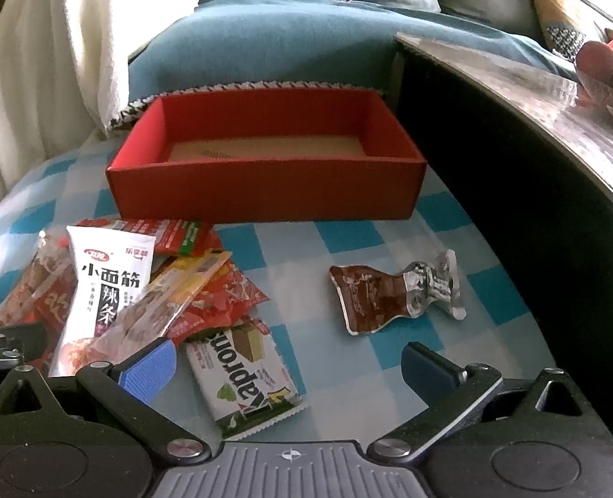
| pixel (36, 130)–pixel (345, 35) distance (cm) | 47.4 |
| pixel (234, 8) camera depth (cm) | 52.5 |
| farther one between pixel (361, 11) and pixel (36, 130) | pixel (361, 11) |
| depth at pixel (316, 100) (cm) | 42.6 |
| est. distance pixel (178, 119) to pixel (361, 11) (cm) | 41.5 |
